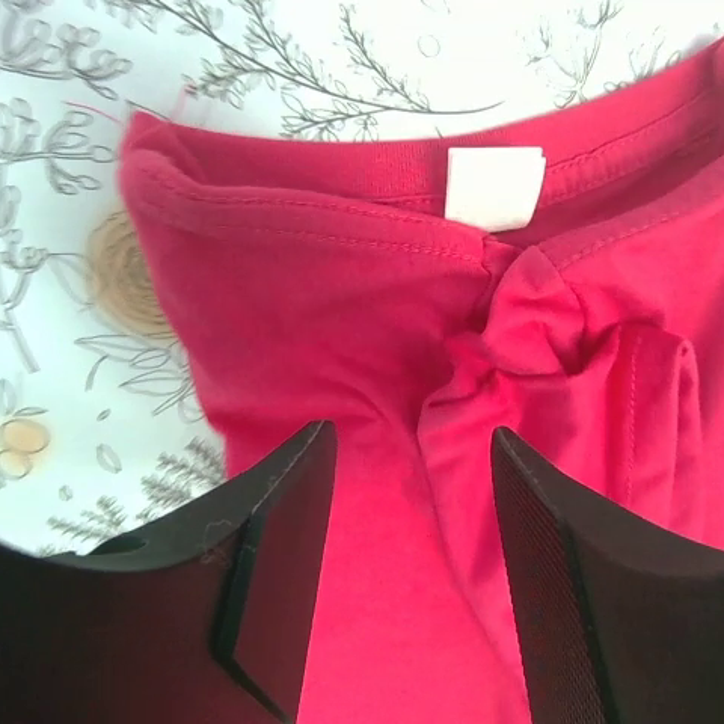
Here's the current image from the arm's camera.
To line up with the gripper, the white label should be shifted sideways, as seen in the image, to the left.
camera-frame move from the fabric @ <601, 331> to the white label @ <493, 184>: 3.5 cm left, 4.1 cm up and 1.3 cm back
